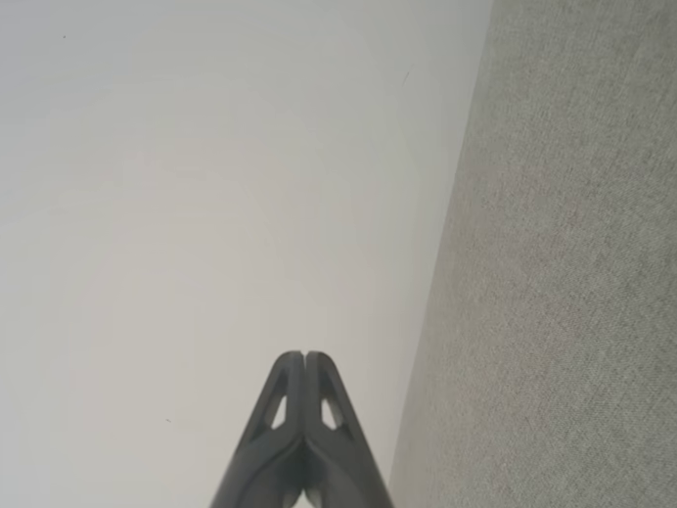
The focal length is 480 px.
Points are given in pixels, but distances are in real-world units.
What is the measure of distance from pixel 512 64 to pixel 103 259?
444mm

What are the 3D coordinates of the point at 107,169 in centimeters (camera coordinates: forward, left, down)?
(49.0, 24.0, -8.7)

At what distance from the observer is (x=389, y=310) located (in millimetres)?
607

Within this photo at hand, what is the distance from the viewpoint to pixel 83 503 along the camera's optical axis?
0.65 metres

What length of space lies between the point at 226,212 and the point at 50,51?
0.737 ft

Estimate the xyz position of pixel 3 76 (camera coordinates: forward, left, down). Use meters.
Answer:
(0.439, 0.317, -0.169)

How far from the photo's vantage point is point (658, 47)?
175mm

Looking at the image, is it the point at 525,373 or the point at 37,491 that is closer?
the point at 525,373

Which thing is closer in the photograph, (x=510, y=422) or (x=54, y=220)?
(x=510, y=422)

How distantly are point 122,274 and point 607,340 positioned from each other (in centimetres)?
48.9

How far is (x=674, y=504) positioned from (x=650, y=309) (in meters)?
0.06

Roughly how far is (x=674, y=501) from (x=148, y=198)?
0.49 meters

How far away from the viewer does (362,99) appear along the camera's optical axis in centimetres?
51.4

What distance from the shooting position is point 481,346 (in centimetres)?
31.0

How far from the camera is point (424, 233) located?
578 mm

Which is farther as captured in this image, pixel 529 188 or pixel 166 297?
pixel 166 297

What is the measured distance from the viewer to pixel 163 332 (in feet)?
1.87

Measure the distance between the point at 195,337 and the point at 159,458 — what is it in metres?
0.20

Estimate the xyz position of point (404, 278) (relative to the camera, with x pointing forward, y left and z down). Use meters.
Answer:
(0.594, -0.079, 0.031)

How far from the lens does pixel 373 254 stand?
1.882 feet

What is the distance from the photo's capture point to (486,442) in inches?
11.59
